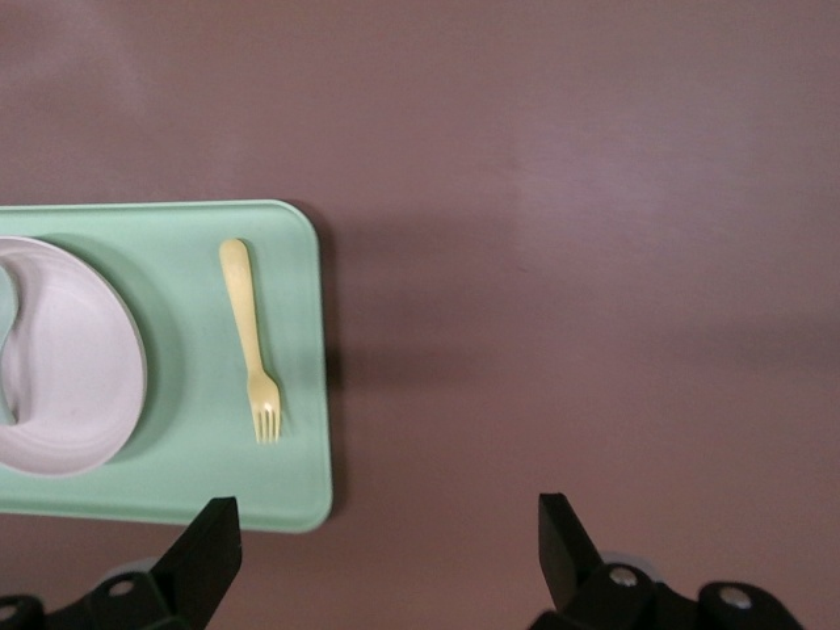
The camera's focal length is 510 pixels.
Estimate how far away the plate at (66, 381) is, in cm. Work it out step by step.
True size ≈ 18.6 cm
Edges: (73, 256), (73, 475)
Size in pixels = 475 - 256 = 219 px
Distance from the camera = focal length · true size / size in pixels = 510 · 18.6 / 219 = 43.3 cm
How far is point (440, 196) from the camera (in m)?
0.356
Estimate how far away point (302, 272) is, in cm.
37.8
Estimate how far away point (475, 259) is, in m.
0.362
